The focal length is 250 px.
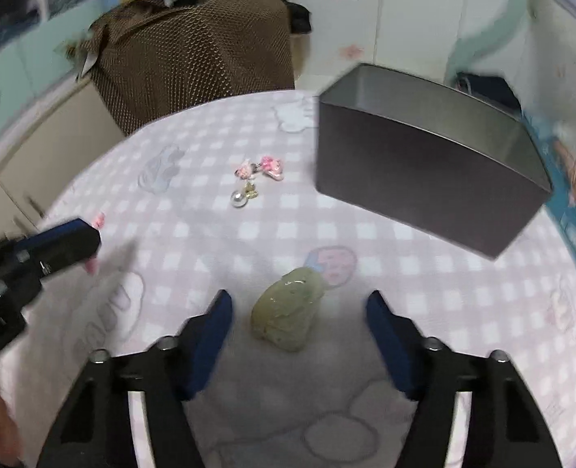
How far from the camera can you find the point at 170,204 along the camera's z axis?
0.177 meters

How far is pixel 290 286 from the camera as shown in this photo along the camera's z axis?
0.124m

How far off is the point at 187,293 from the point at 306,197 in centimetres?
9.8

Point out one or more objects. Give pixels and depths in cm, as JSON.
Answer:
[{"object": "pale green jade pendant", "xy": [289, 311], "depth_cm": 11.8}, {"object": "grey metal tin", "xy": [421, 173], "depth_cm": 11.5}, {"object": "pearl earring", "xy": [240, 197], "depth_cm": 16.4}]

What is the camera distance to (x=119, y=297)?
134mm

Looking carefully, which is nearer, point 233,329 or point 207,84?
point 233,329

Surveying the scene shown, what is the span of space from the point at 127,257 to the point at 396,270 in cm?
17.8

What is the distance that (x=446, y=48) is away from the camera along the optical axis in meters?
0.766

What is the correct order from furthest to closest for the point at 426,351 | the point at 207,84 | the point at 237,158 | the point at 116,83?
1. the point at 116,83
2. the point at 207,84
3. the point at 237,158
4. the point at 426,351

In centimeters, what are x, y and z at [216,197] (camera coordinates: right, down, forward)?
(-5.2, -2.6, 17.6)

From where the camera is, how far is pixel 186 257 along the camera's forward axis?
0.148m

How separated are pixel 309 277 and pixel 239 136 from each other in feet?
0.520

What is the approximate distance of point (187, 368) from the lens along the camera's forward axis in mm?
66

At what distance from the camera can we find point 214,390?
0.102m

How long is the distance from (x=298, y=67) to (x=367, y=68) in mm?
1148

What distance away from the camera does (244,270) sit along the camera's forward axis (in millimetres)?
141

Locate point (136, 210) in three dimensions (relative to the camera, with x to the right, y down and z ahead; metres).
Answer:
(-0.124, -0.019, 0.178)

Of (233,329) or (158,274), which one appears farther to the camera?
(158,274)
